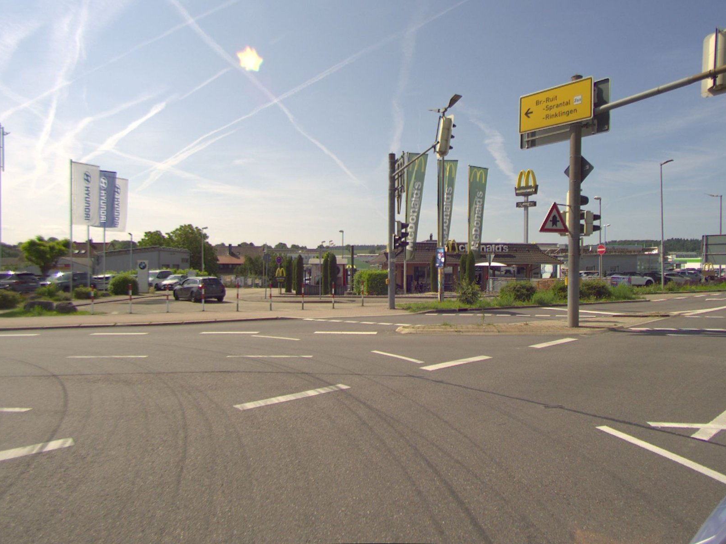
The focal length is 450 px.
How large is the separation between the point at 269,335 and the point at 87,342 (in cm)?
419

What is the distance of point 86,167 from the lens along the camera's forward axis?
28336 mm

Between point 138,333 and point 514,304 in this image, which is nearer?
point 138,333

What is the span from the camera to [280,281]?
108 ft

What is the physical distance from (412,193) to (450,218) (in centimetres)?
330

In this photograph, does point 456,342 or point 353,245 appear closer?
point 456,342

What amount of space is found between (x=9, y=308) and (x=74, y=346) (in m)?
15.2

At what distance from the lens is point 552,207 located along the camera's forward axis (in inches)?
437

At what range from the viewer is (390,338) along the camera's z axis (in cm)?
1032

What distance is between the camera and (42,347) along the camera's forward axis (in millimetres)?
10248

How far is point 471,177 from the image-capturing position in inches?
1298

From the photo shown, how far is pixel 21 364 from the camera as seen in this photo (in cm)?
820

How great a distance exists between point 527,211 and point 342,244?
78.1ft

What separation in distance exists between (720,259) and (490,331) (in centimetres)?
3664

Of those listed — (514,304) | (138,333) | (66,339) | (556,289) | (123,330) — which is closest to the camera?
(66,339)

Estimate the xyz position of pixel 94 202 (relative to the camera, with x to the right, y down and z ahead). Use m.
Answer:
(-16.53, -4.15, 28.62)

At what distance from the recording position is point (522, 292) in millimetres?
19878

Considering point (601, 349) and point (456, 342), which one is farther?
point (456, 342)

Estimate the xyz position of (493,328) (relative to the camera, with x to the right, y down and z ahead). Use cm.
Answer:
(322, 135, 1094)

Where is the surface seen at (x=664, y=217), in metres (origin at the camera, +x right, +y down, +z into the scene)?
(20.97, -3.64, 30.21)

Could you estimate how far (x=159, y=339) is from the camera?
11.0 meters

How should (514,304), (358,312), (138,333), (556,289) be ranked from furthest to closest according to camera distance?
(556,289), (514,304), (358,312), (138,333)

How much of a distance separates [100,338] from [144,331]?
1.61 metres
